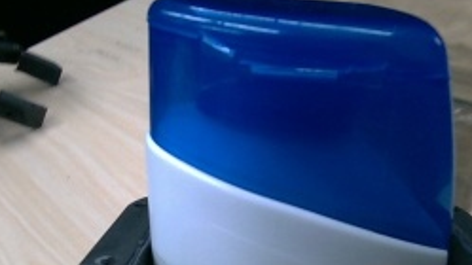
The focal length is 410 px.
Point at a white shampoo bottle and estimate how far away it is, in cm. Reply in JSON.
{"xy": [294, 248], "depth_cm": 6.5}
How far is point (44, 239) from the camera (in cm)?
28.4
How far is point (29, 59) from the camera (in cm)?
42.8
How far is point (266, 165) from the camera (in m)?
0.062
